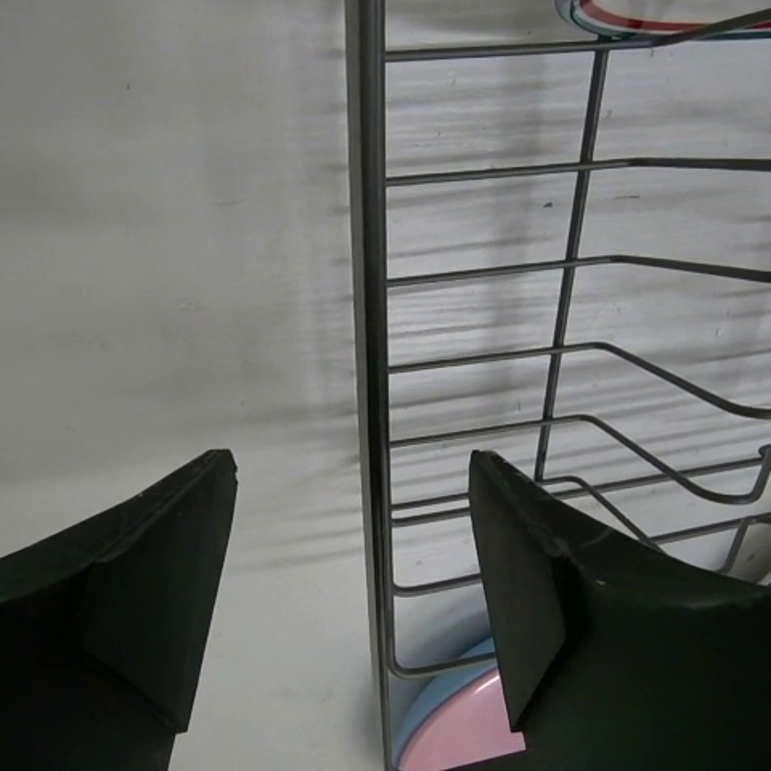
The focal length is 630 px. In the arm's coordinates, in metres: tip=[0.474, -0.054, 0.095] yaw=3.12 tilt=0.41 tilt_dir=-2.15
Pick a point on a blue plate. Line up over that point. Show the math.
Blue plate: at (436, 693)
Spot straight below the gripper: (304, 326)
Offset right in the image ≈ 0.055 m
Offset up in the image ≈ -0.216 m
Image right, in the arm's axes = (cos(yaw), sin(yaw)) = (cos(3.12), sin(3.12)) = (-1.000, 0.022)
Image up, in the arm's axes = (-sin(yaw), cos(yaw)) = (-0.022, -1.000)
Move = offset right × image right + offset up × image up = 0.055 × (-1.000, 0.022) + (-0.216) × (-0.022, -1.000) = (-0.050, 0.217) m
Goal = tip + move = (0.474, -0.054) + (-0.050, 0.217) = (0.424, 0.163) m
Length of the move = √((-0.050)² + 0.217²) = 0.223 m
Lined up to begin with (within 0.02 m)? 0.223 ≥ 0.02, so no
